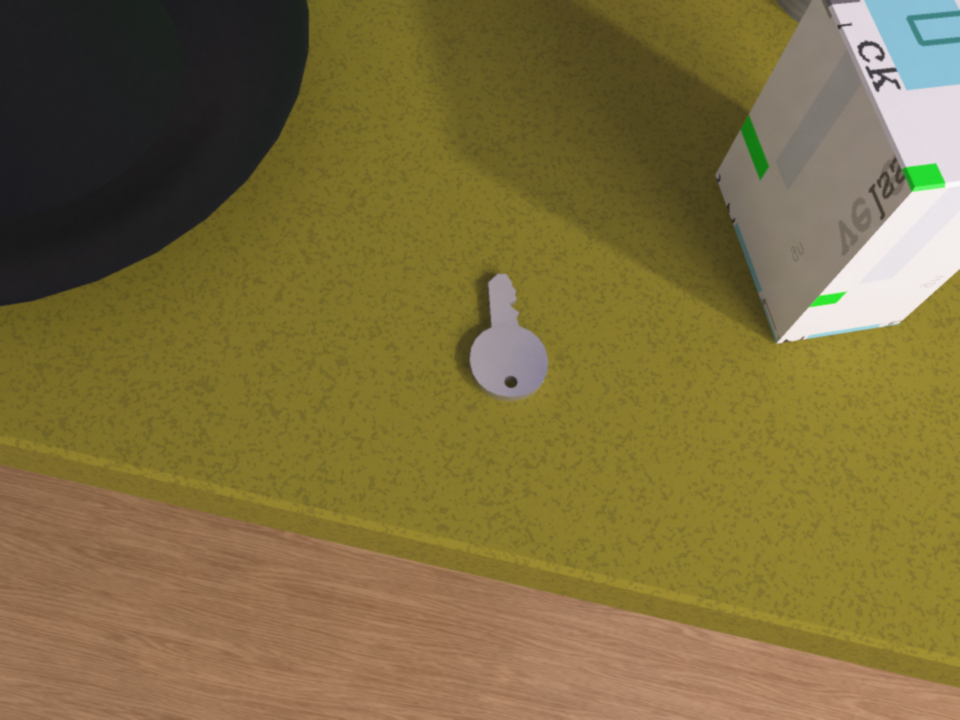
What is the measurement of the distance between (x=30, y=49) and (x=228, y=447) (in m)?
0.15

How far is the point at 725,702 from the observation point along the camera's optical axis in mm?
1186

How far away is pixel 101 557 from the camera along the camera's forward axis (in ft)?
3.87

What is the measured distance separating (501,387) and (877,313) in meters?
0.12

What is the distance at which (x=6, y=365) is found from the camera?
0.28 m

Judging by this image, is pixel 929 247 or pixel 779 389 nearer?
pixel 929 247

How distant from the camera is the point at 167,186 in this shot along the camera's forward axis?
29.4 cm

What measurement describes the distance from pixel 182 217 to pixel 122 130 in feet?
0.18

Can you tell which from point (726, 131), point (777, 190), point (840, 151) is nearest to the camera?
point (840, 151)

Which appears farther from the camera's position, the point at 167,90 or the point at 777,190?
the point at 167,90

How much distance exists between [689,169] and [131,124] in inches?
7.28

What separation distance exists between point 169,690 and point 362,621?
23.3 cm

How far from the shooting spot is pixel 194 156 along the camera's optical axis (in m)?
0.30

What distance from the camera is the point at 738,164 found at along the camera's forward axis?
314 millimetres

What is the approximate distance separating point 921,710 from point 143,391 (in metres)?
1.21

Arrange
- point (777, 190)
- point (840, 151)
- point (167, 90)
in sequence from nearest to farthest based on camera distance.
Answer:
point (840, 151)
point (777, 190)
point (167, 90)

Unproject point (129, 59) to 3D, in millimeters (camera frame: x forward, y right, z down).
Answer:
(322, -116, -100)

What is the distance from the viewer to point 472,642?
118.4cm

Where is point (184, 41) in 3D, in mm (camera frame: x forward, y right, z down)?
(327, -99, -107)

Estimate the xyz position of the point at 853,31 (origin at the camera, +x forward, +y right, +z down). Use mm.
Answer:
(248, 95, -84)

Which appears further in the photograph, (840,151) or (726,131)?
(726,131)

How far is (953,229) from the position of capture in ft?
0.84

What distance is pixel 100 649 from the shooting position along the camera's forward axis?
1138 millimetres
